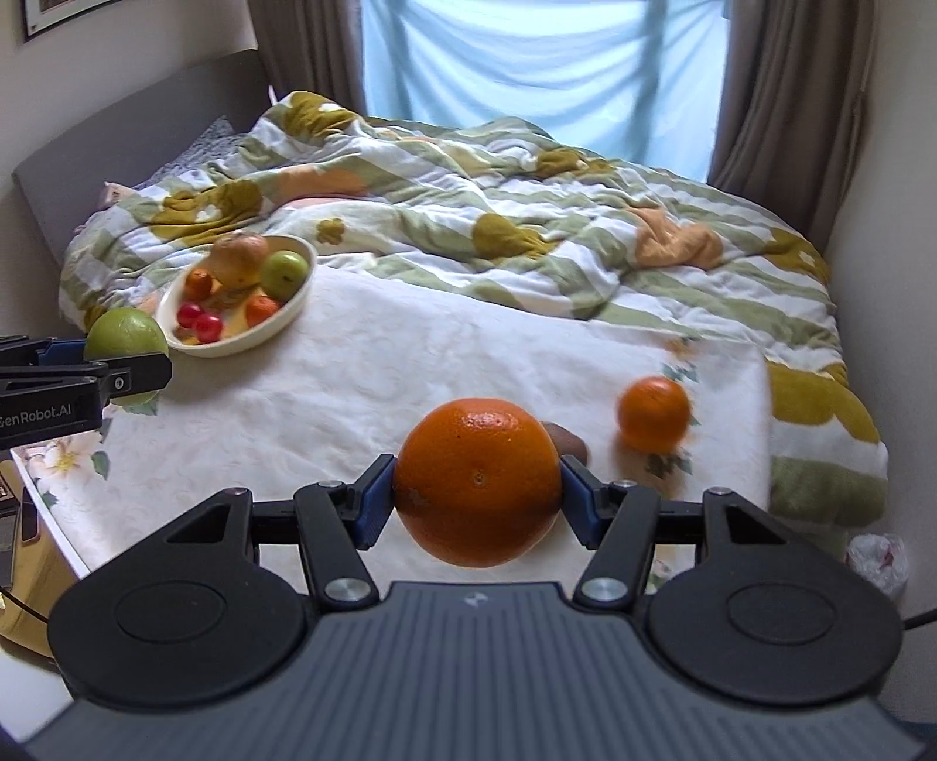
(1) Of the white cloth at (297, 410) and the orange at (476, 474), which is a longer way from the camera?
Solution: the white cloth
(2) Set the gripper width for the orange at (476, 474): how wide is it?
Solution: 4.7 centimetres or so.
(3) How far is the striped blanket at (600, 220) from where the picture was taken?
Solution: The depth is 78.1 centimetres.
